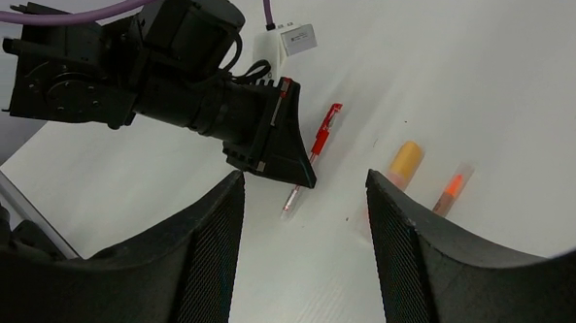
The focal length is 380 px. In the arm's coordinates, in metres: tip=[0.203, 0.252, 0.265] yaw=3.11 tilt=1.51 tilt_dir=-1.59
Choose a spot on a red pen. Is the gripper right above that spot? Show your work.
Red pen: at (322, 134)
Going straight down, the gripper lands at: (380, 309)
Gap right in the picture ≈ -0.040 m
Gap up in the picture ≈ 0.182 m
Picture right, in the arm's axes = (cos(yaw), sin(yaw)) = (cos(3.11), sin(3.11)) = (-1.000, 0.032)
Picture up, in the arm's axes = (-sin(yaw), cos(yaw)) = (-0.032, -1.000)
Move = gap right × picture right + gap up × picture up = -0.040 × (-1.000, 0.032) + 0.182 × (-0.032, -1.000) = (0.034, -0.183) m
New position = tip + move = (0.203, 0.252) + (0.034, -0.183) = (0.237, 0.069) m
Length of the move = √(0.034² + (-0.183)²) = 0.186 m
Lined up (within 0.02 m)? 0.186 ≥ 0.02, so no
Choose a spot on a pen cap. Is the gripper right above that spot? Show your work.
Pen cap: at (404, 165)
Going straight down, the gripper lands at: (380, 309)
Gap right in the picture ≈ 0.044 m
Gap up in the picture ≈ 0.133 m
Picture right, in the arm's axes = (cos(yaw), sin(yaw)) = (cos(3.11), sin(3.11)) = (-1.000, 0.032)
Picture up, in the arm's axes = (-sin(yaw), cos(yaw)) = (-0.032, -1.000)
Move = gap right × picture right + gap up × picture up = 0.044 × (-1.000, 0.032) + 0.133 × (-0.032, -1.000) = (-0.048, -0.132) m
New position = tip + move = (0.203, 0.252) + (-0.048, -0.132) = (0.155, 0.120) m
Length of the move = √((-0.048)² + (-0.132)²) = 0.140 m
Lined up (within 0.02 m)? 0.140 ≥ 0.02, so no
